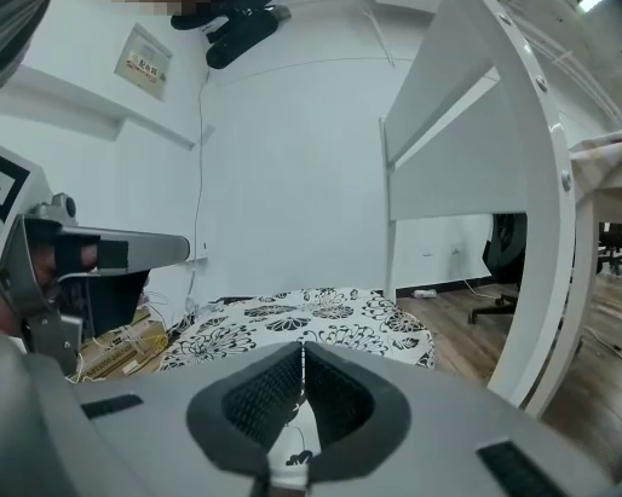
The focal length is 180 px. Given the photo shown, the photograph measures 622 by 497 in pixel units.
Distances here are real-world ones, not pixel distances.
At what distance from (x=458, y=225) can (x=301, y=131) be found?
1.389 meters

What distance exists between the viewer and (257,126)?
130.8cm

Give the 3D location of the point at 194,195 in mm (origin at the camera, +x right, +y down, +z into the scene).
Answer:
(-934, -440, 1307)

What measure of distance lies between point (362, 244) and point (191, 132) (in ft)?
5.302

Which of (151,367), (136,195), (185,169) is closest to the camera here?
(151,367)

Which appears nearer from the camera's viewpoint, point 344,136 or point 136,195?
point 136,195

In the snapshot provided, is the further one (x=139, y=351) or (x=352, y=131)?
(x=352, y=131)

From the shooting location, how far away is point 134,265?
0.320ft

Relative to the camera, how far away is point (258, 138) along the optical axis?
4.326ft

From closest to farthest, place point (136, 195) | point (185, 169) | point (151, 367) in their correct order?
point (151, 367)
point (136, 195)
point (185, 169)

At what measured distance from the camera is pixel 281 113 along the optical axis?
1279 mm

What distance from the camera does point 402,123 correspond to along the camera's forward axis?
25.4cm

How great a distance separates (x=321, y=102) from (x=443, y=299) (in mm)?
1722

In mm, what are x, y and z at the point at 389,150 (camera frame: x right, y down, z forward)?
(160, -200, 343)

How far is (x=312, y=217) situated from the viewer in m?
1.348

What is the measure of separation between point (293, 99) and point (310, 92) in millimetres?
148

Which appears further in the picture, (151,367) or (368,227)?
(368,227)

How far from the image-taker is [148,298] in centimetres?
70.7

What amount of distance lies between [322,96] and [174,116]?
1.125 m

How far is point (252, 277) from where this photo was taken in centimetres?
145.5

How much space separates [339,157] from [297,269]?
89.1 cm

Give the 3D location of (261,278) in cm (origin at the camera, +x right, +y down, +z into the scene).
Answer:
(-39.6, 24.4, 144.8)

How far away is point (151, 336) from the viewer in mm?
635
